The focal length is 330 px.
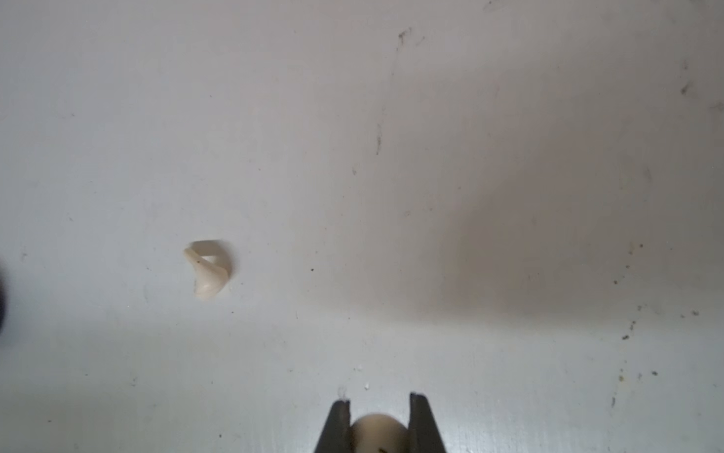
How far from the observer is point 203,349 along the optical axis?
18.2 centimetres

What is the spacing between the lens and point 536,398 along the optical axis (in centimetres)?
14.0

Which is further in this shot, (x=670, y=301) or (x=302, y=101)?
(x=302, y=101)

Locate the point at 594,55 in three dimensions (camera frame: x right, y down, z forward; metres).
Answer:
(0.103, -0.071, 0.142)

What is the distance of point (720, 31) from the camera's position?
131mm

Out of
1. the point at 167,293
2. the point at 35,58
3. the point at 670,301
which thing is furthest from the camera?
the point at 35,58

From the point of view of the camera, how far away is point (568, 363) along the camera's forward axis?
0.138 m

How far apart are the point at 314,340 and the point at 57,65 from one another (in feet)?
0.758

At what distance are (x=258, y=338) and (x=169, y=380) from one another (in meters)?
0.059

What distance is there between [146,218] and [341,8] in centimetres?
15.4

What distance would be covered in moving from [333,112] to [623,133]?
0.433 feet

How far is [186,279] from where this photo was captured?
188 mm

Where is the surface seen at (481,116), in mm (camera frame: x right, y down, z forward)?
(56, -48, 153)

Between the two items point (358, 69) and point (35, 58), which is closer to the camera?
point (358, 69)

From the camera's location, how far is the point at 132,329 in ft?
0.638

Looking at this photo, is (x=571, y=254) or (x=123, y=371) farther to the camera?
(x=123, y=371)

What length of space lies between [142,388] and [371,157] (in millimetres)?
173

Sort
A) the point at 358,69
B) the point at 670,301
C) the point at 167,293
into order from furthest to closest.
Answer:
the point at 167,293
the point at 358,69
the point at 670,301

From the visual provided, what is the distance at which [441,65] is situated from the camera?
0.160 metres

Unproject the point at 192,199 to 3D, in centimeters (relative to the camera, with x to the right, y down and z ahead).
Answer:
(-9.3, -1.4, 19.0)

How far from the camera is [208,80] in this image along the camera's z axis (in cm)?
19.3

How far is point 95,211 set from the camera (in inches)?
8.12

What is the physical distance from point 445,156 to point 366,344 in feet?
0.302
